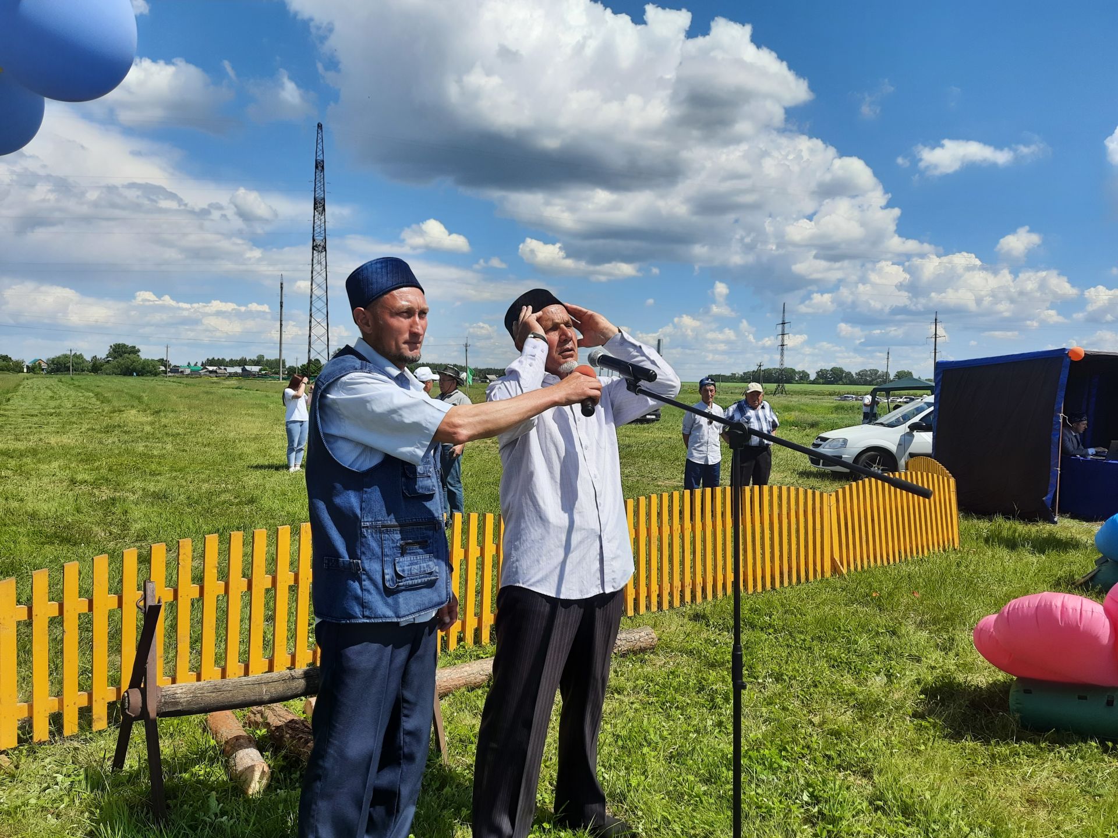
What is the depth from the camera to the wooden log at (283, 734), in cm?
366.2
